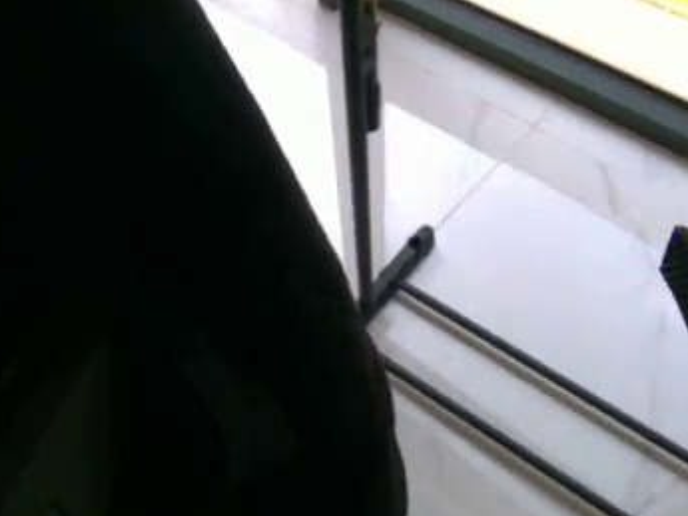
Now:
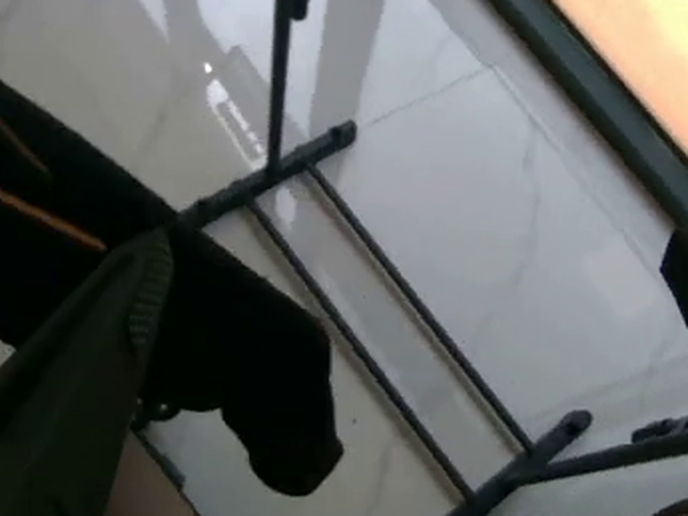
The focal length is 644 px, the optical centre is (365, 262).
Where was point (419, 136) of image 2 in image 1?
[494, 219]
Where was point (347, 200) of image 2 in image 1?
[452, 305]
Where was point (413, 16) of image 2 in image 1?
[434, 107]
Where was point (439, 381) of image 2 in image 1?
[641, 475]
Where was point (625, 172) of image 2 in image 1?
out of view
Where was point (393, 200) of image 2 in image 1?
[498, 294]
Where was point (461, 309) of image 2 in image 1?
[625, 384]
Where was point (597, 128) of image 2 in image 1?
[667, 148]
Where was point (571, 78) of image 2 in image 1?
[620, 109]
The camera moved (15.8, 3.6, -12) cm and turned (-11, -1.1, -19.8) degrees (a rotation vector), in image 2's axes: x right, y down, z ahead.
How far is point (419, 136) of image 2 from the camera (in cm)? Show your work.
Same point in image 1: (494, 219)
Lens distortion: small
Corrected for the turn = (494, 219) rotated by (11, 1.1, 19.8) degrees = (539, 144)
Shift in x = 539 - 419 = 120 px
Pixels from centre = 539 - 365 = 174 px
Depth = (focal length * move right - pixels from centre * move ahead) / shift = (644 * 15.8 - 174 * (-12)) / 120 = (10175.2 - (-2088)) / 120 = 12263.2 / 120 = 102.2 cm
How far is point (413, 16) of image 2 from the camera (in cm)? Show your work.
Same point in image 1: (434, 107)
Lens distortion: small
Corrected for the turn = (434, 107) rotated by (11, 1.1, 19.8) degrees = (525, 8)
Shift in x = 525 - 413 = 112 px
Pixels from centre = 525 - 365 = 160 px
Depth = (focal length * move right - pixels from centre * move ahead) / shift = (644 * 15.8 - 160 * (-12)) / 112 = (10175.2 - (-1920)) / 112 = 12095.2 / 112 = 108.0 cm
